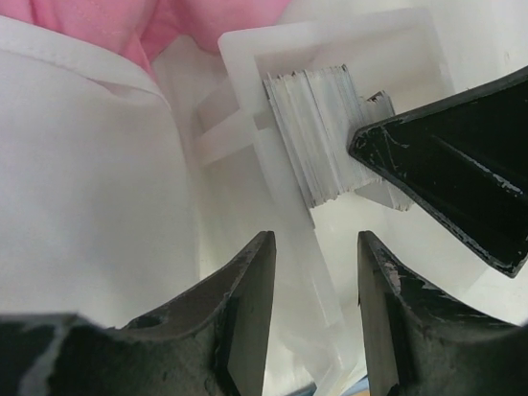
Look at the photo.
To grasp the white cloth at x=50, y=220, the jaws have to slide left.
